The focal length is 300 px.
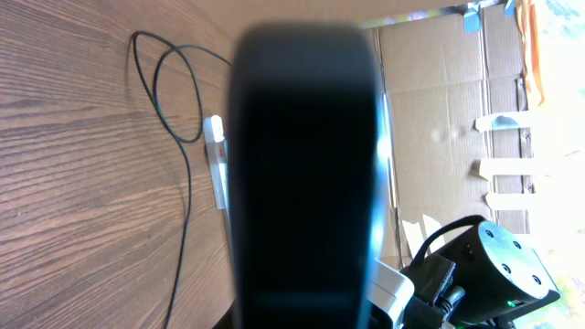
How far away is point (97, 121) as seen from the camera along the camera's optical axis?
0.360 m

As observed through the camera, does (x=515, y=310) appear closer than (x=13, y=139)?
Yes

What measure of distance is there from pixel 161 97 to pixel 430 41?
81.9 centimetres

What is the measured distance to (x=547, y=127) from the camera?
89.2cm

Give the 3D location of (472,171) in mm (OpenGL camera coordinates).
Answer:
(570, -20, -942)

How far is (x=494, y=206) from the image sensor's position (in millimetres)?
945

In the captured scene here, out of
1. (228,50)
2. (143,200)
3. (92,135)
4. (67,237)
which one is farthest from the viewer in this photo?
(228,50)

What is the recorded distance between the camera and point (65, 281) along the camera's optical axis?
29.8cm

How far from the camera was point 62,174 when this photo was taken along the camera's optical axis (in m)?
0.309

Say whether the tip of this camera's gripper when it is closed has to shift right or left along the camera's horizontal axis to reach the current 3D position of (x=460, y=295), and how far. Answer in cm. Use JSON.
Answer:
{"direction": "right", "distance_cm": 11.0}

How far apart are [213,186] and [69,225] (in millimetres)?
343

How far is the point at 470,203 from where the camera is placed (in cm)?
95.5

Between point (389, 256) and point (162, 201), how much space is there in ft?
2.650

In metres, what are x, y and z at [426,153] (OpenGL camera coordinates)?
(0.429, 0.039, -0.956)

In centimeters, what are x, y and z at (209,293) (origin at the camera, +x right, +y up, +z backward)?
(-16.2, -25.0, -57.4)

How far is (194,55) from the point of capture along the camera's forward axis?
63.5 centimetres

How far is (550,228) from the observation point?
0.928m

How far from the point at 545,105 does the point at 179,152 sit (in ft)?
3.403

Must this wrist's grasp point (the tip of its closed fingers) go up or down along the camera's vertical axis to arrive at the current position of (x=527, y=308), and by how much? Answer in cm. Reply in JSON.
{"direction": "down", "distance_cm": 6.1}

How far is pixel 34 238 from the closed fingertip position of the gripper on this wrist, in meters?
0.302

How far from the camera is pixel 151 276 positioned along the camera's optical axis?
0.423 metres

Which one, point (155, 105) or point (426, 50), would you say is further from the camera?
point (426, 50)

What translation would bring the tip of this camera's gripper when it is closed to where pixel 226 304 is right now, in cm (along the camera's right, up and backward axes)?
(-14.4, -26.7, -54.2)

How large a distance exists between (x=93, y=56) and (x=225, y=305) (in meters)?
0.521

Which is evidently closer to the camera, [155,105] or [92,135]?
[92,135]

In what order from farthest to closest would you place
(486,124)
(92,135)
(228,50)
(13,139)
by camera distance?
(486,124) → (228,50) → (92,135) → (13,139)

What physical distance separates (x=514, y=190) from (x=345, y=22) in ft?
2.443
